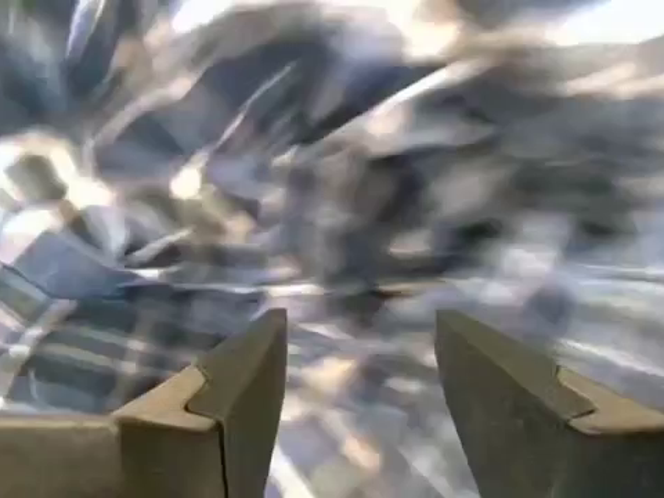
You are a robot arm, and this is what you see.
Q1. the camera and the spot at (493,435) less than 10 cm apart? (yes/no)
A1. yes

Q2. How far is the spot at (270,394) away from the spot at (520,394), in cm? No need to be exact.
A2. 4 cm

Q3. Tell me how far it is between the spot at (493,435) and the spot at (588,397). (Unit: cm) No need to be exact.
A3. 2 cm

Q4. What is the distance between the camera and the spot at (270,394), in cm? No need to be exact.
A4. 8 cm

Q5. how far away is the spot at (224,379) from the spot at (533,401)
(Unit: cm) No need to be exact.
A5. 5 cm

